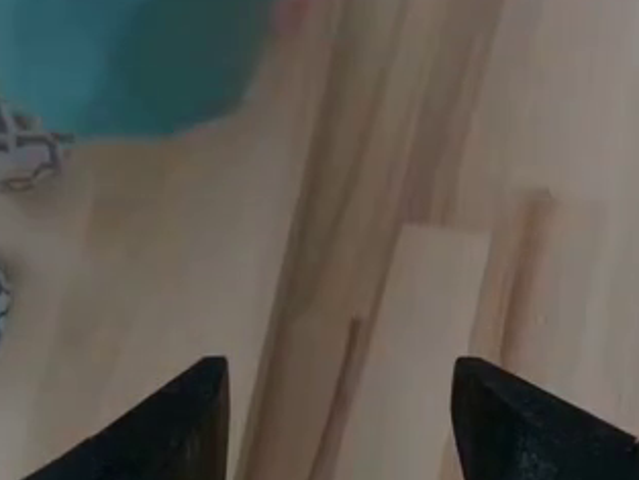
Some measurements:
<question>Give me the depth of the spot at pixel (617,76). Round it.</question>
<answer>0.32 m.</answer>
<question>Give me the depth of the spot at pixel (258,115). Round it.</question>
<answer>0.31 m.</answer>
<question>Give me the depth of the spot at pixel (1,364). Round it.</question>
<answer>0.30 m.</answer>
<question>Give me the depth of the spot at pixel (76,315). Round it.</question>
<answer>0.29 m.</answer>
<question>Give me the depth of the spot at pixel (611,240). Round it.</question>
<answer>0.29 m.</answer>
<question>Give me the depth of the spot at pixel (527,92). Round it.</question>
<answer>0.33 m.</answer>
